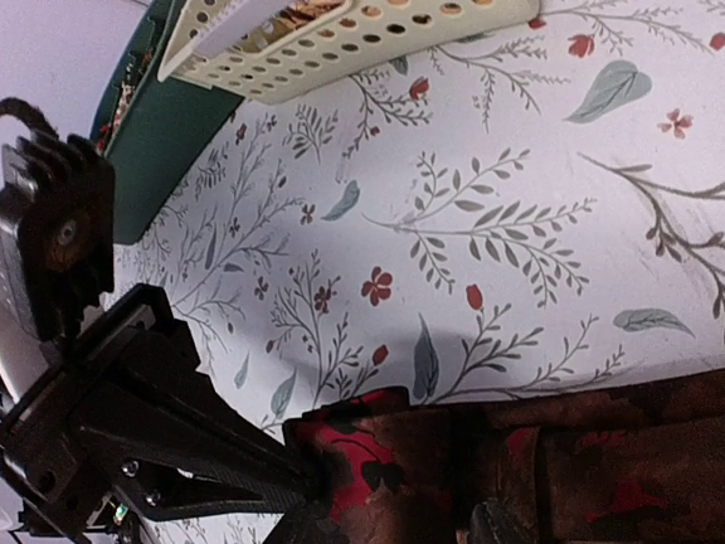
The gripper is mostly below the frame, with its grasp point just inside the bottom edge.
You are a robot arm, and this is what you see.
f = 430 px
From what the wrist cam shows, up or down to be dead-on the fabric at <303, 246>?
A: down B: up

B: up

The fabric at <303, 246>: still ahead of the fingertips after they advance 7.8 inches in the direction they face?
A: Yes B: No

B: No

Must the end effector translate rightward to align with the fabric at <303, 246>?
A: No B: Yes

A: No

